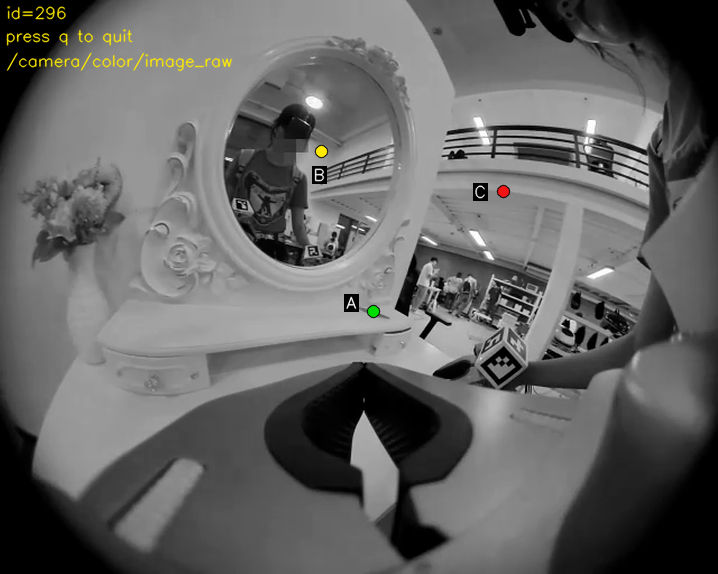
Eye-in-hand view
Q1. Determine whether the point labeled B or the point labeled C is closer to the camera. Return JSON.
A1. {"result": "point labeled B"}

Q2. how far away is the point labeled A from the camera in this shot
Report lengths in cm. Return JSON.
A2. {"result_cm": 53.0}

